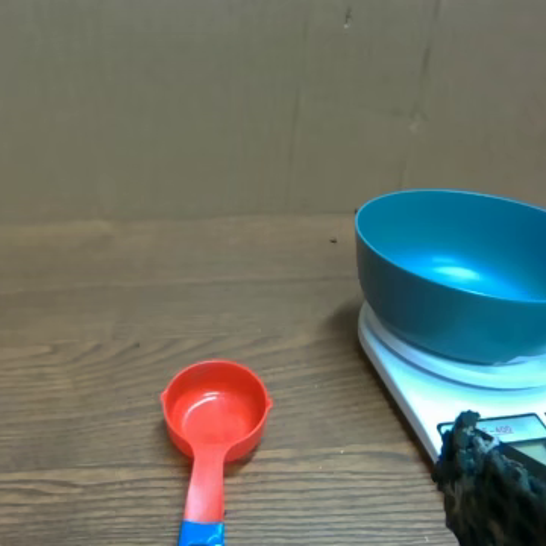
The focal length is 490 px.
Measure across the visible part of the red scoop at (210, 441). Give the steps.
Physical size ≈ 5.0 cm
Edge pixels: (178, 448), (263, 431)
Size in the image = √((263 − 178)² + (448 − 431)²) = 87 px
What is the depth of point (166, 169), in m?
0.58
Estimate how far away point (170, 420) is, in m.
0.29
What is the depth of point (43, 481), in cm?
28.3
